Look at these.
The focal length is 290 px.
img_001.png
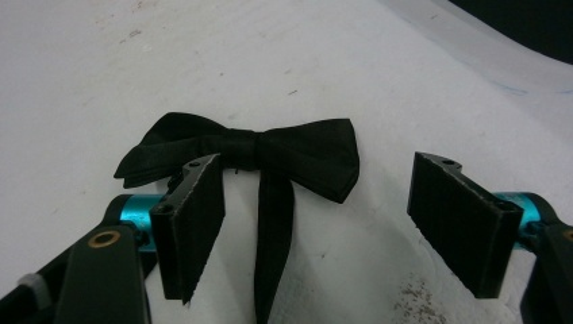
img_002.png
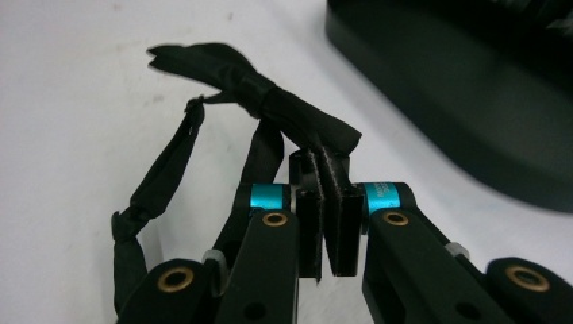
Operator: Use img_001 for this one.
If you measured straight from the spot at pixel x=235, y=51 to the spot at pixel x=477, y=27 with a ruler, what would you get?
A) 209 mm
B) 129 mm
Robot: B
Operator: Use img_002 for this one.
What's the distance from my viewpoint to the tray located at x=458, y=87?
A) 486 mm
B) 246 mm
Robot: B
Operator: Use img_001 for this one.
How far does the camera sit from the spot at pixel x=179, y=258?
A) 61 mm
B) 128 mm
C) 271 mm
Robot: A
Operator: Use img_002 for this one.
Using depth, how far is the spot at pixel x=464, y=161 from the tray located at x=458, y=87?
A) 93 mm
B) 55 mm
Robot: A
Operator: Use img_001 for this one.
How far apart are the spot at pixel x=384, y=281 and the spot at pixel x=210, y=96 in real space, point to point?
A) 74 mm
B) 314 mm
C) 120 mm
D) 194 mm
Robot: C
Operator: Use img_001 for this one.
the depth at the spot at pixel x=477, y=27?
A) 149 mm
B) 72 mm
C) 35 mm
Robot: A
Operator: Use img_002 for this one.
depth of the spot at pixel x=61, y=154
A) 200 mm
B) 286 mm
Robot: A
